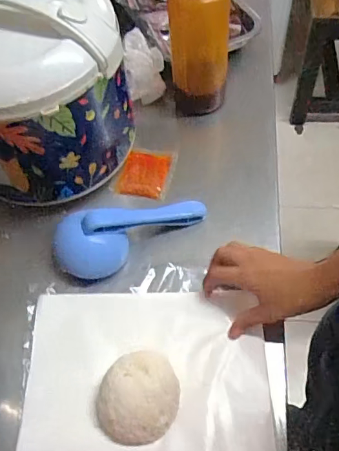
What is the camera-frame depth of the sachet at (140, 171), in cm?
67.6
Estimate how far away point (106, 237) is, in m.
0.557
